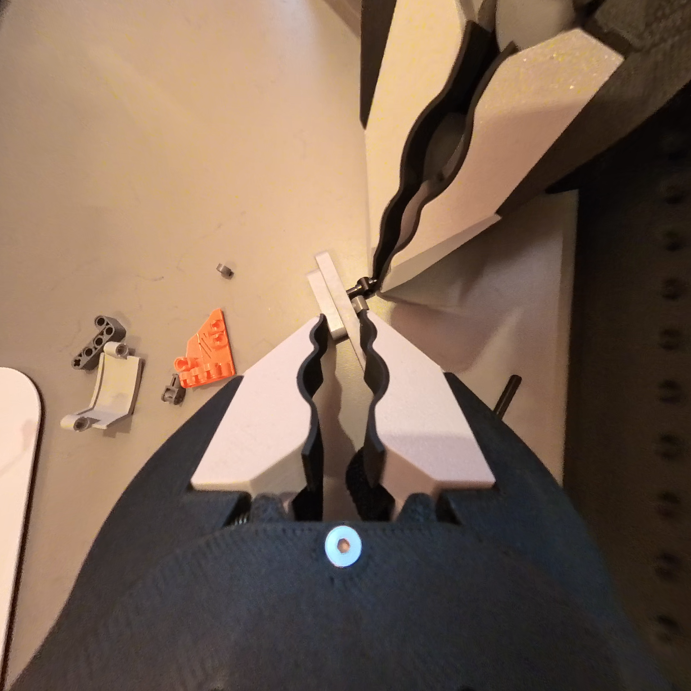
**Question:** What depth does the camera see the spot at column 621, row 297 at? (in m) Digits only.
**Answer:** 0.128

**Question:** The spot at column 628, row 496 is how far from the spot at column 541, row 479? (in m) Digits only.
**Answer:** 0.092

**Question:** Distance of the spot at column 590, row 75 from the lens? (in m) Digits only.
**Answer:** 0.071

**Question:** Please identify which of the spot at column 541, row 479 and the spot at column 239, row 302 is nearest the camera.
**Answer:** spot at column 541, row 479

